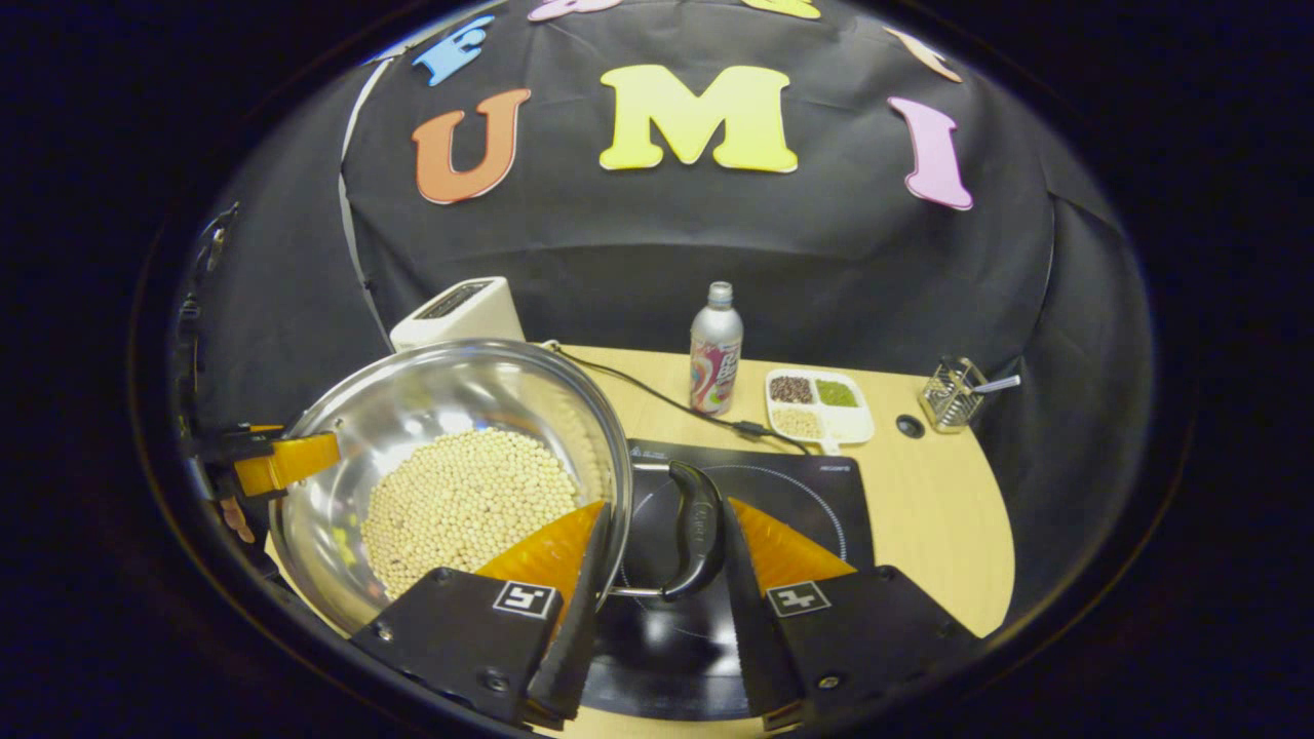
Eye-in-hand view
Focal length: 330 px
From this photo, how wide is the small bottle? Answer in a sentence.
Answer: The physical width of the small bottle comes out to 62 mm.
Which is closest to the camera between the black cooktop and the small bottle? Answer in a sentence.
Answer: Of the black cooktop and the small bottle, nearest the camera position is the black cooktop.
